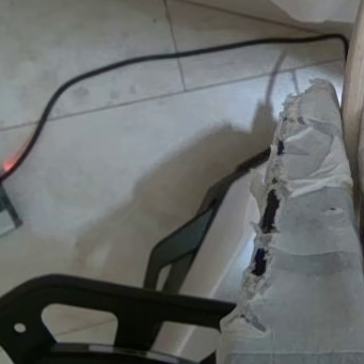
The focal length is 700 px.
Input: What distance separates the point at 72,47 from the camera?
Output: The camera is separated from the point at 72,47 by 113.6 cm.
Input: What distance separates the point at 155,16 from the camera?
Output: The camera is separated from the point at 155,16 by 113.6 cm.
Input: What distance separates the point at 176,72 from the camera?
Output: The camera is separated from the point at 176,72 by 114.8 cm.
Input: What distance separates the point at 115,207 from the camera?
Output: The camera is separated from the point at 115,207 by 117.1 cm.
